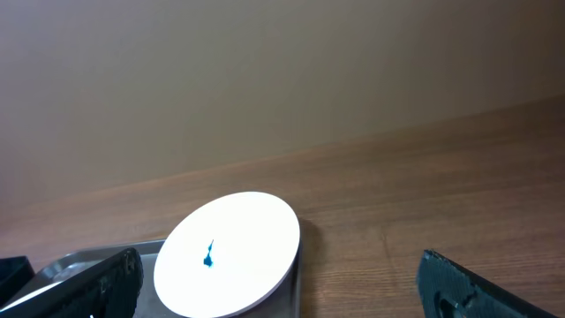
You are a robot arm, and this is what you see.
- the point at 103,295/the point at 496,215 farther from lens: the point at 496,215
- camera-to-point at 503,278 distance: 26.0 centimeters
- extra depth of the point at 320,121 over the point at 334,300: 32.0 centimeters
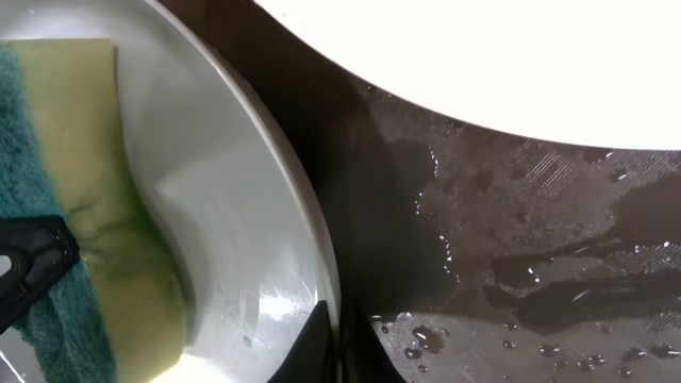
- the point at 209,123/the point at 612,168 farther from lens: the point at 209,123
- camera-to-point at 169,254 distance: 12.1 centimeters
